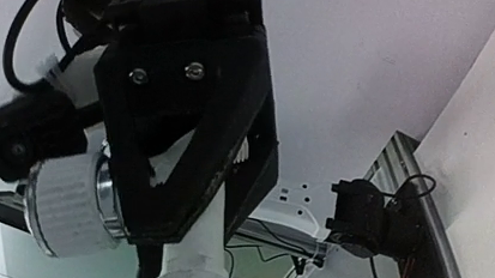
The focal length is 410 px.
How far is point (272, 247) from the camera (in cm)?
84.7
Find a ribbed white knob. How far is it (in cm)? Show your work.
Pixel: (67, 227)
Endpoints: (58, 158), (75, 256)
Span in the image = √((75 - 58)² + (256 - 158)²) = 99 px
Physical span ≈ 3.6 cm
Depth = focal length · physical span / span in the image = 410 · 3.6 / 99 = 14.9 cm
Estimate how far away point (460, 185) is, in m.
0.48
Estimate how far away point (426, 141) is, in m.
0.58
